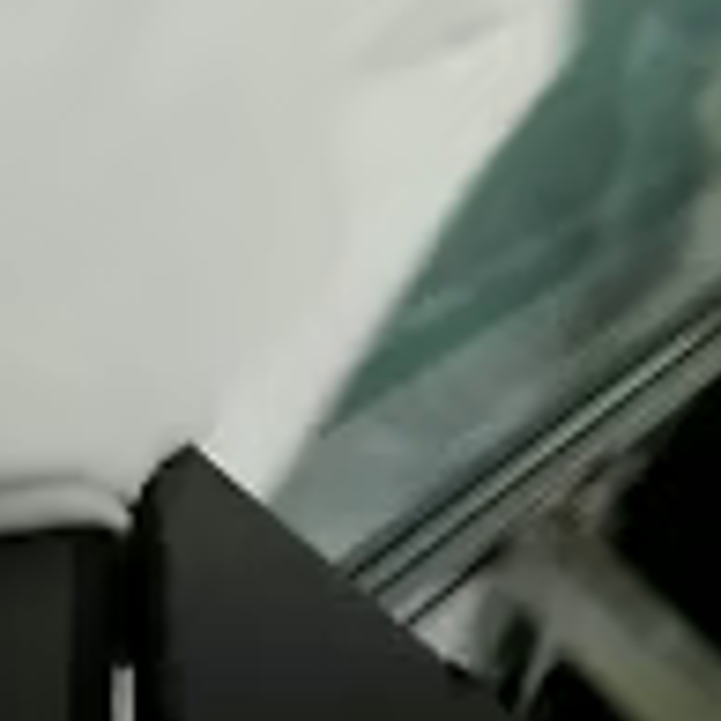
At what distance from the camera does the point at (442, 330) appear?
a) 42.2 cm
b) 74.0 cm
a) 42.2 cm

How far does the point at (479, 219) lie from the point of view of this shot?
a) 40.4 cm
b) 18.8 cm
a) 40.4 cm

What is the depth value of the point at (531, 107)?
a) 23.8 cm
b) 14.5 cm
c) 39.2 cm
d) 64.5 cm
c) 39.2 cm

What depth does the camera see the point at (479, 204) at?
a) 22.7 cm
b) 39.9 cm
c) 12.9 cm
b) 39.9 cm

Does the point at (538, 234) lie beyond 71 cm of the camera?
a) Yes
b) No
b) No

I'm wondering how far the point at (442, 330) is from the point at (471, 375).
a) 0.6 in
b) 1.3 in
b) 1.3 in

